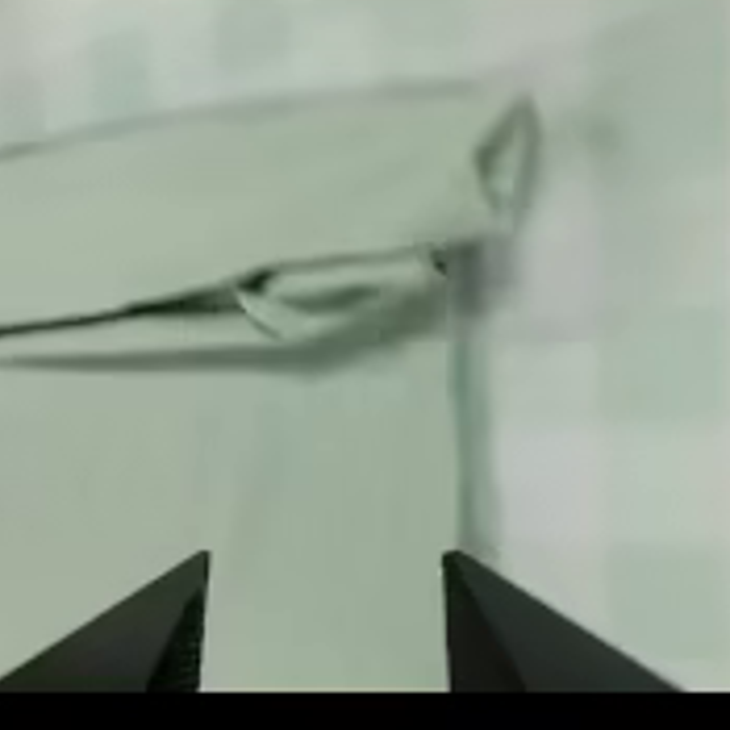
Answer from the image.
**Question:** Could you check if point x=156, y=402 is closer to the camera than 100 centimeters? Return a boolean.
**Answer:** True

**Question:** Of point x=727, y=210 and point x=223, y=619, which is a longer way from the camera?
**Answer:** Point x=223, y=619

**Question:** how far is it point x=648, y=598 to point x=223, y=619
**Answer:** 19.9 centimeters

